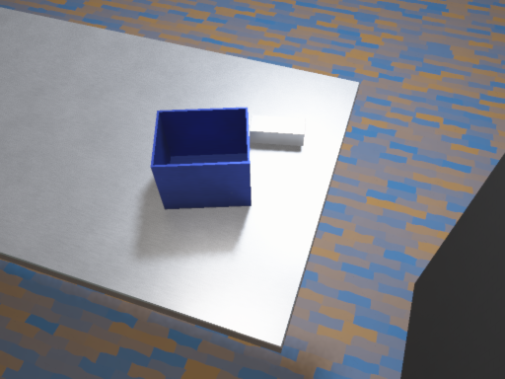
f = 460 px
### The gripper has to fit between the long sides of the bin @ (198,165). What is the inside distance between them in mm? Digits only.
104

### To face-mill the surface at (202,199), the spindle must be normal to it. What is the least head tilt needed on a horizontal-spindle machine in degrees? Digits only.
0

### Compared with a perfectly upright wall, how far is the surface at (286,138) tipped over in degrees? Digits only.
1

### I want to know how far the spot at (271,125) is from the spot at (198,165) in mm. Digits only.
199

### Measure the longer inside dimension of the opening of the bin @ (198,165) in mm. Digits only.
134

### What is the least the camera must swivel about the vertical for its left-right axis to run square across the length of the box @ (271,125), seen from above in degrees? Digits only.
82

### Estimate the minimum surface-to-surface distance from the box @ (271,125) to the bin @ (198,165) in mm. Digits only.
23

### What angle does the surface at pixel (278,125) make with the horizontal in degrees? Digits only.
0

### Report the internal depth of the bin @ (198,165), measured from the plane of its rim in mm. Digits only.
110

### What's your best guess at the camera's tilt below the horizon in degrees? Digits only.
55

